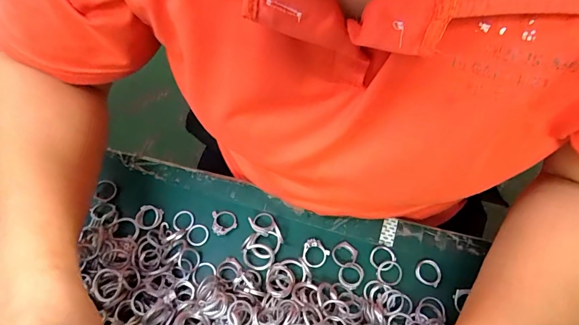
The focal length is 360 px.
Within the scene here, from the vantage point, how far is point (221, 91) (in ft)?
0.787

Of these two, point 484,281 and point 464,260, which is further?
point 464,260

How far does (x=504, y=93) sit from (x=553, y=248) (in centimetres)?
11.8

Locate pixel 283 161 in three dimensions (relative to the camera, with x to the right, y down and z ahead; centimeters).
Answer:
(-0.5, -0.1, 27.0)

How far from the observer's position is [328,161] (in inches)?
10.02

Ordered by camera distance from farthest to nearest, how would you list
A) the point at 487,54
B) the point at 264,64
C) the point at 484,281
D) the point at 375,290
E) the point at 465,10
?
the point at 375,290
the point at 484,281
the point at 264,64
the point at 487,54
the point at 465,10

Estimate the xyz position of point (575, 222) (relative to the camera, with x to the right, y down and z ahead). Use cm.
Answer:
(18.0, 3.8, 22.6)

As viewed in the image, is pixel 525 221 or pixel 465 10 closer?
pixel 465 10

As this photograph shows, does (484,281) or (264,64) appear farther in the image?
(484,281)

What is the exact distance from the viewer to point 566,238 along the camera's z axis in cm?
22.6

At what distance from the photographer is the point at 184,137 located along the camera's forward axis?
1.187 metres

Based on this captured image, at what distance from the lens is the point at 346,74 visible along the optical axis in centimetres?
21.2

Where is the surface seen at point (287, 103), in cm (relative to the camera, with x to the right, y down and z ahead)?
(-0.2, -3.8, 23.4)

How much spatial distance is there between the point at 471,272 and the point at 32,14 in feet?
1.280

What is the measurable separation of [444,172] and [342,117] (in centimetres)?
7.4

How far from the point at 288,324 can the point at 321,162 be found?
0.129 meters

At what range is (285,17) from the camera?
176 mm

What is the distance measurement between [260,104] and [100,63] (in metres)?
0.133

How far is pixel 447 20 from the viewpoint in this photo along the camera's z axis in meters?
0.152

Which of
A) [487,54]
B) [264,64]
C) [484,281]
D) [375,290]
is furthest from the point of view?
[375,290]

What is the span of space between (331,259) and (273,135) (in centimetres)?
13.9

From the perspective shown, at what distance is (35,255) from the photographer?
0.224 meters

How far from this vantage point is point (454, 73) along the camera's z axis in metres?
0.185
